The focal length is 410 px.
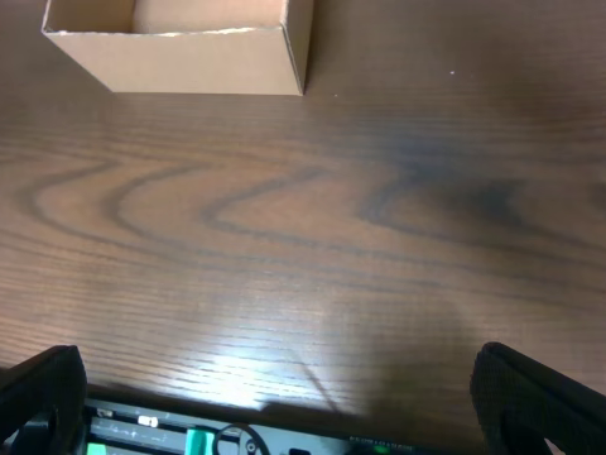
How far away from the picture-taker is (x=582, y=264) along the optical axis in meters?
0.31

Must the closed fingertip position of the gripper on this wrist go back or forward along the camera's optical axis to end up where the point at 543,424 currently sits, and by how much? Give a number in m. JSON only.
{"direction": "back", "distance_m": 0.021}

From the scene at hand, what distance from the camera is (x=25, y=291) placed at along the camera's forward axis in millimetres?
365

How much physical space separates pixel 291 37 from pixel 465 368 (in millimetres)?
270

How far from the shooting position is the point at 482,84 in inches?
13.45

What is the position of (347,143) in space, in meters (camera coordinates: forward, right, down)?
(0.348, 0.037, -0.071)

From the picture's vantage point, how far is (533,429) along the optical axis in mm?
79

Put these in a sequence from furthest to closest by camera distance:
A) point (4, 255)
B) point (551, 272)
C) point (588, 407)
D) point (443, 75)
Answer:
point (4, 255), point (443, 75), point (551, 272), point (588, 407)

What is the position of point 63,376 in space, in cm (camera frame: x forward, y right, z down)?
(8.5, -5.2, 3.2)

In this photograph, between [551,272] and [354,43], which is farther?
[354,43]

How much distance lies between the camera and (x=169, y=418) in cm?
30.4

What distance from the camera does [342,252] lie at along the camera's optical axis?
0.33 m

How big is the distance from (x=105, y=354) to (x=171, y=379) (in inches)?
2.57

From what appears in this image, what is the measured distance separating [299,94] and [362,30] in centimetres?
8.0

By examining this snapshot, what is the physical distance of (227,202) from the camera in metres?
0.35

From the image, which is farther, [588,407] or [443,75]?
[443,75]

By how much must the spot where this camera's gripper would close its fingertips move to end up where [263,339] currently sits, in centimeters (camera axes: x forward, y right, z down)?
(23.5, -2.6, 5.6)

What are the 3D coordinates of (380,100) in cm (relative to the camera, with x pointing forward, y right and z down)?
(35.1, 6.5, -10.7)

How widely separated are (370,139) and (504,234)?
12.7 cm

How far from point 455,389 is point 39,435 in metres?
0.29

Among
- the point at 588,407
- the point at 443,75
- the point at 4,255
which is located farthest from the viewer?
the point at 4,255

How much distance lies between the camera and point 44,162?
1.271 feet

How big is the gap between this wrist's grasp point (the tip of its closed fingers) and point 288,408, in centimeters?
24.7

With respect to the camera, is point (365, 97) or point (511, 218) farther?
point (365, 97)

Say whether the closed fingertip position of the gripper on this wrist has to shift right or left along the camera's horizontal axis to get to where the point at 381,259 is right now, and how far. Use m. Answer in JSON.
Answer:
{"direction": "right", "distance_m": 0.068}

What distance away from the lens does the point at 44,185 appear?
0.38 m

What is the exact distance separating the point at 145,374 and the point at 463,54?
1.239 feet
